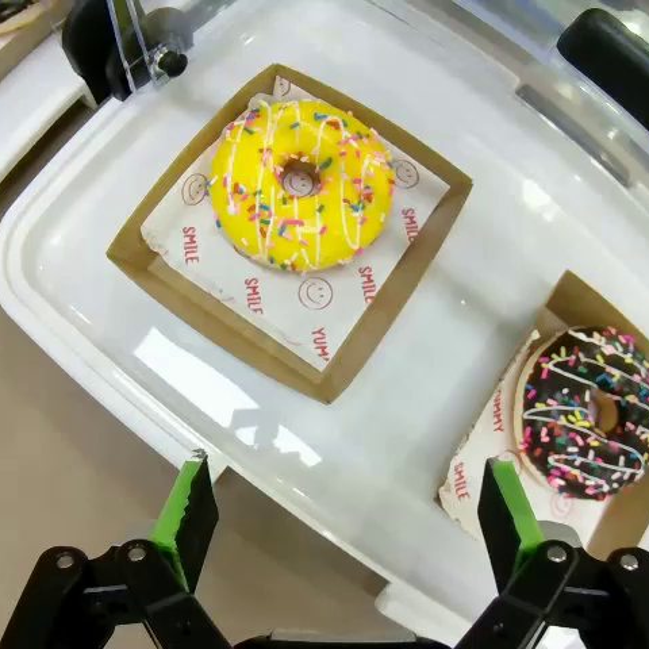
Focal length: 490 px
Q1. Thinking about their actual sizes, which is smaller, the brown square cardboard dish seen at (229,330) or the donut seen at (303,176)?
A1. donut

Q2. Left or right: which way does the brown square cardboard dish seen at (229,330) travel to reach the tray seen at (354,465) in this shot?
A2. right

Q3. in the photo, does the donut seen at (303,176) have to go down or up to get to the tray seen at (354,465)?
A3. down

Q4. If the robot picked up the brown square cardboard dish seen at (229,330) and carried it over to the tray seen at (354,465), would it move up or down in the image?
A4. down

